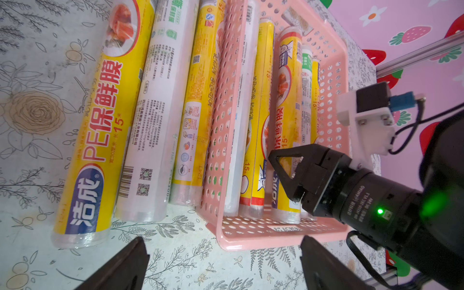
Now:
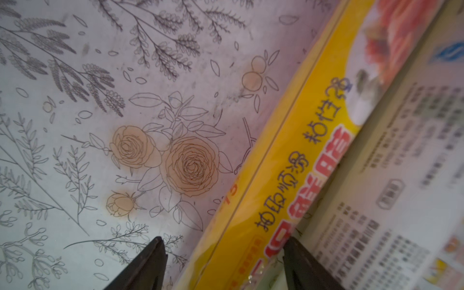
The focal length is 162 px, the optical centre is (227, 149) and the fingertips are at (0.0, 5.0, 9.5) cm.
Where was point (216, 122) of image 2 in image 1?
[52, 80]
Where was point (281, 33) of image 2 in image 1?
[86, 31]
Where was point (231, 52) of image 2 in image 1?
[51, 38]
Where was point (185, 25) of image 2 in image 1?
[6, 20]
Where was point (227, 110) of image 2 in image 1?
[59, 72]
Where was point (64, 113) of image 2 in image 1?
out of view
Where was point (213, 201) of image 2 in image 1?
[66, 134]
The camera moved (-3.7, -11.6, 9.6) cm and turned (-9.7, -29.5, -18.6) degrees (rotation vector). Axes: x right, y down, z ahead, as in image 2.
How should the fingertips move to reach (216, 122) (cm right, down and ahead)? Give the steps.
Same point in image 1: (52, 80)
Lens distortion: small
With the camera's turn undone = (52, 80) rotated by (9.7, 29.5, 18.6) degrees = (192, 39)
Disparity in y = 39 − 122 = -83 px
Pixels from centre = 39 − 149 = -110 px
Depth = (focal length × move down − pixels from centre × move ahead) / disparity = (162 × (-11.6) − (-110) × 9.6) / (-83) = (-1879.2 − (-1056)) / (-83) = -823.2 / (-83) = 9.9 cm
Right of the camera ≈ -0.6 cm
Down from the camera ≈ -1.5 cm
Offset = (right, down, depth) − fingertips = (-0.6, -1.5, 9.9) − (0.0, 5.0, 9.5) = (-0.6, -6.5, 0.4) cm
If I closed now, would that point be between the fingertips? no
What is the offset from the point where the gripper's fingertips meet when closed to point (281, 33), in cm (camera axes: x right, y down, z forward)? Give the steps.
Same point in image 1: (86, 31)
Lens distortion: small
With the camera's turn undone = (86, 31) rotated by (9.7, 29.5, 18.6) degrees = (225, -10)
Disparity in x = 225 − 281 = -56 px
Pixels from centre = 225 − 227 = -2 px
Depth = (focal length × move right − pixels from centre × move ahead) / disparity = (162 × (-3.7) − (-2) × 9.6) / (-56) = (-599.4 − (-19.2)) / (-56) = -580.2 / (-56) = 10.4 cm
Right of the camera ≈ 3.5 cm
Down from the camera ≈ -7.0 cm
Offset = (right, down, depth) − fingertips = (3.5, -7.0, 10.4) − (0.0, 5.0, 9.5) = (3.5, -12.0, 0.9) cm
If I closed now, would that point be between the fingertips? no
